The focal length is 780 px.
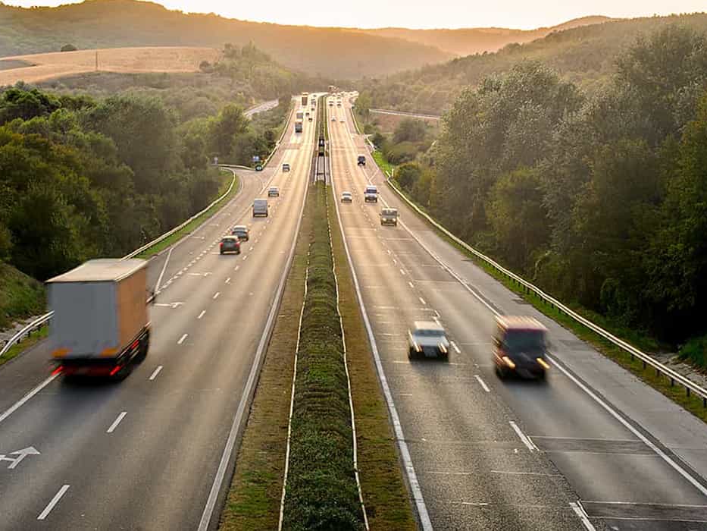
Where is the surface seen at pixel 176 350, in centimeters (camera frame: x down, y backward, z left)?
(370, -3349, 766)

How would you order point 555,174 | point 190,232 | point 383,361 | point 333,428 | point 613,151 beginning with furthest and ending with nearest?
point 190,232 > point 555,174 > point 613,151 > point 383,361 > point 333,428

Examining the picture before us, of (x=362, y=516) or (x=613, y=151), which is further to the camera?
(x=613, y=151)

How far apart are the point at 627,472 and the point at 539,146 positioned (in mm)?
58280

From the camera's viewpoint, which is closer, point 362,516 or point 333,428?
point 362,516

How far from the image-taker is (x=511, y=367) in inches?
1203

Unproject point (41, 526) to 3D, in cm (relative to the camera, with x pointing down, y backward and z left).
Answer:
(557, -1641, 668)

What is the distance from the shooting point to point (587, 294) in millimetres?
50699

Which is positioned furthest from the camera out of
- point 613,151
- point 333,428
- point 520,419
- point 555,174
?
point 555,174

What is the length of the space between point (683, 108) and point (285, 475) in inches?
1671

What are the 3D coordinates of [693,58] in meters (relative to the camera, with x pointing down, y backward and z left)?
(-13.92, -53.31, -22.83)

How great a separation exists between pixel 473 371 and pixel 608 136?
28.3 meters

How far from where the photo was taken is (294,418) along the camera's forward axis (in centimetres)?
2312

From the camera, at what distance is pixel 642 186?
47.5 m

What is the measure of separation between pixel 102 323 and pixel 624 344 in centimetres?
2271

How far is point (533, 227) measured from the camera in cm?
6827

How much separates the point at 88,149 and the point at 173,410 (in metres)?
55.6

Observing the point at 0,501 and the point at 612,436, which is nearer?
the point at 0,501

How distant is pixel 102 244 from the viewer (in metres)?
60.4

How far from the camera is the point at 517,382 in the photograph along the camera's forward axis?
100ft

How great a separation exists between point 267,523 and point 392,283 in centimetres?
3705

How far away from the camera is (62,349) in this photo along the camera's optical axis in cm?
2653

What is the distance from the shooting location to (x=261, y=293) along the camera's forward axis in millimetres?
47962
